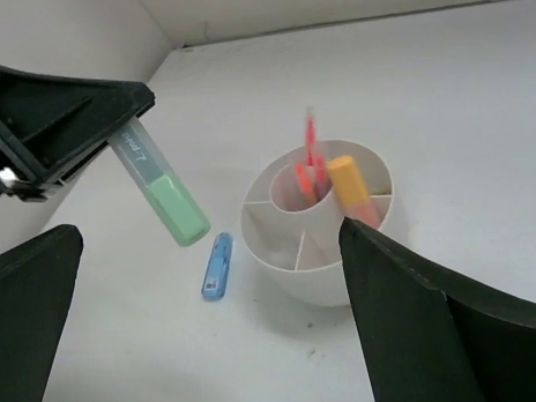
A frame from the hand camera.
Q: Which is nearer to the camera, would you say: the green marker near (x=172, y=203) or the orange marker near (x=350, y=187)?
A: the green marker
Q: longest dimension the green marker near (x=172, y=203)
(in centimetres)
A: 8.4 cm
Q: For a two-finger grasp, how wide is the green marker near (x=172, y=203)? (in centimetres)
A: 2.2 cm
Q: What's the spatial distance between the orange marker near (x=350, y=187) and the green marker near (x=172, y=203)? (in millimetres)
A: 159 mm
